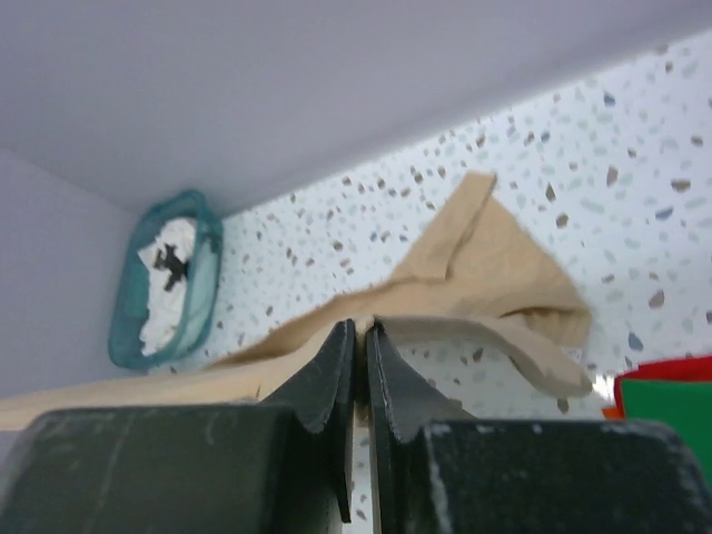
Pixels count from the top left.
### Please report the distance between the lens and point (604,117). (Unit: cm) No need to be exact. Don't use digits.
Fifty-eight centimetres

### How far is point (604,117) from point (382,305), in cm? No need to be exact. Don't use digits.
Forty centimetres

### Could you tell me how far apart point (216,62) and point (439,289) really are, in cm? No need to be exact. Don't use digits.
Forty-six centimetres

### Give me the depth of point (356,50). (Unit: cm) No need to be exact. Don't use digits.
Sixty-one centimetres

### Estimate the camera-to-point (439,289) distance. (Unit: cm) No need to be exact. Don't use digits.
Sixty-one centimetres

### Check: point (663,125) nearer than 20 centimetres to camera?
No

